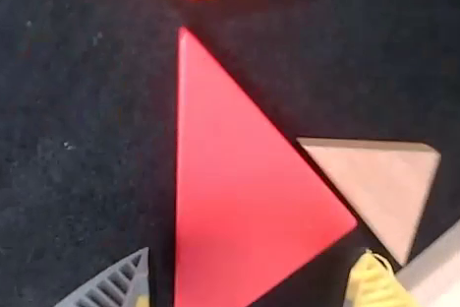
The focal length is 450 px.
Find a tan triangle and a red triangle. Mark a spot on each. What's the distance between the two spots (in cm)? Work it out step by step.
Tan triangle: pixel (382, 177), depth ~ 11.9 cm
Red triangle: pixel (256, 212), depth ~ 12.3 cm
Offset in the image plane ~ 3.4 cm
Depth offset = 12.3 - 11.9 = 0.4 cm
Distance = sqrt(offset in the image plane**2 + depth offset**2) = sqrt(3.4**2 + 0.4**2) = 3.4 cm
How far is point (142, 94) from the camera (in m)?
0.112
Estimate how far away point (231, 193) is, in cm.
12.0
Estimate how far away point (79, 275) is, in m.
0.132
